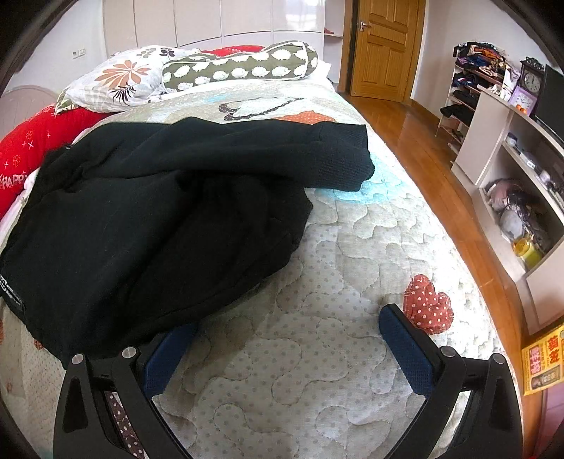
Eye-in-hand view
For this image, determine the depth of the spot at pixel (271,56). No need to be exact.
Roughly 38 cm.
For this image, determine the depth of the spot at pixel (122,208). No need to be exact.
Roughly 10 cm.
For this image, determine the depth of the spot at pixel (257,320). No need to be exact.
Roughly 10 cm.
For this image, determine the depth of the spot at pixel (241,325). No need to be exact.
Roughly 10 cm.
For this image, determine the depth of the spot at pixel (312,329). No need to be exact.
Roughly 10 cm.
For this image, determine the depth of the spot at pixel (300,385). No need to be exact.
Roughly 8 cm.
